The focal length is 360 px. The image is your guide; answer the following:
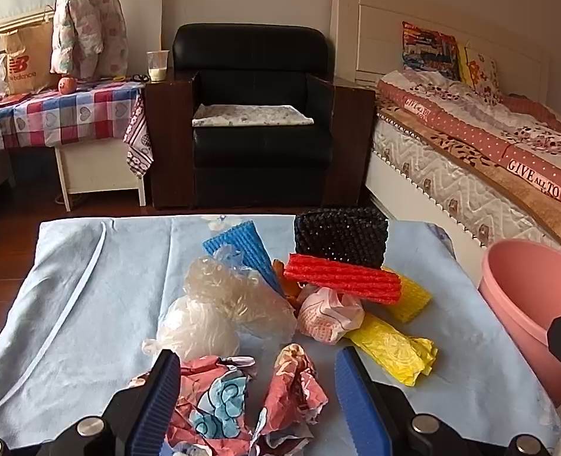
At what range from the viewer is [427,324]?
338 mm

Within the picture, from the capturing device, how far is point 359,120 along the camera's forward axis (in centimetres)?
144.8

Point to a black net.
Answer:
[343,237]

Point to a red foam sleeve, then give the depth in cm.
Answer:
(343, 278), 27.6 cm

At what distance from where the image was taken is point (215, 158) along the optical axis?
138.6 cm

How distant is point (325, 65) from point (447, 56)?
29.64 inches

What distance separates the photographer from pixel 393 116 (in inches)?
52.85

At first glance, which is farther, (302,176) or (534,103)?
(534,103)

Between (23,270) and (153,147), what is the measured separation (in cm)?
69.0

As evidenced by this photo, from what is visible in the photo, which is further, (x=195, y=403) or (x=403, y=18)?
(x=403, y=18)

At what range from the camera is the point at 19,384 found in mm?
225

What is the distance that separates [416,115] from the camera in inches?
49.48

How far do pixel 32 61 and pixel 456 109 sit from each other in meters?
1.824

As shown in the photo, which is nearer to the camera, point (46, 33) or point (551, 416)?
point (551, 416)

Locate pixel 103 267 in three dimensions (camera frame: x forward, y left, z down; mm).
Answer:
(370, 197, 41)

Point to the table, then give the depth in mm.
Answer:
[74,337], 283 mm

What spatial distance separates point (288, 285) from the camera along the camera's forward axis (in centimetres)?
32.2

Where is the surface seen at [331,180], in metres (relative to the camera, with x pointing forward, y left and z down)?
(1.557, -0.220, -0.206)

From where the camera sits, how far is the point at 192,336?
0.251 meters
